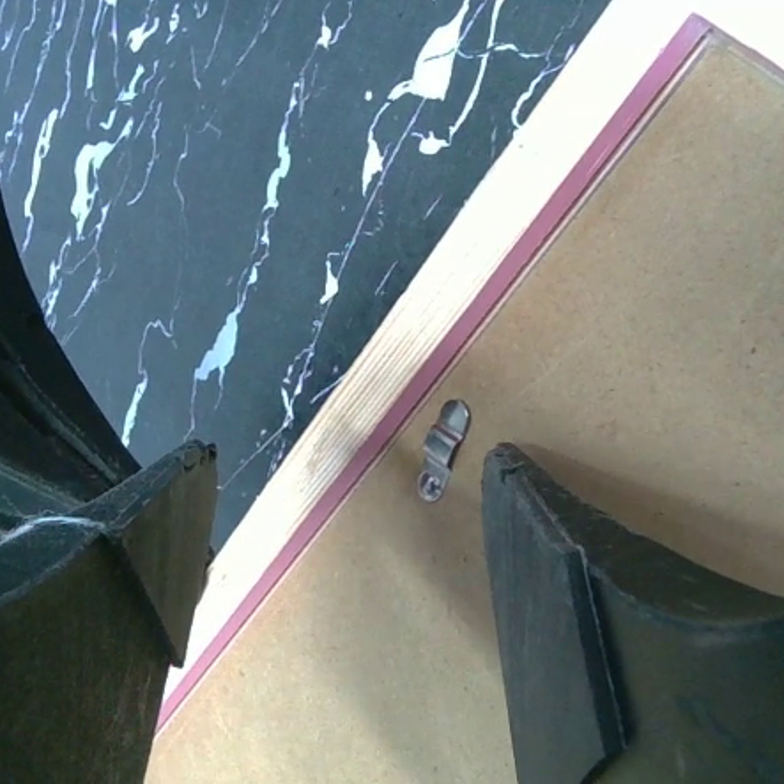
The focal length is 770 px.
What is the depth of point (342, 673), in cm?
18.4
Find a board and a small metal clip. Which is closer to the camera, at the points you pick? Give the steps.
Board: at (776, 354), depth ≈ 12.0 cm
Small metal clip: at (446, 434), depth ≈ 16.5 cm
Compare the depths: 12.0 < 16.5
Answer: board
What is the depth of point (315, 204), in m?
0.213
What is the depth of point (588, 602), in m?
0.076
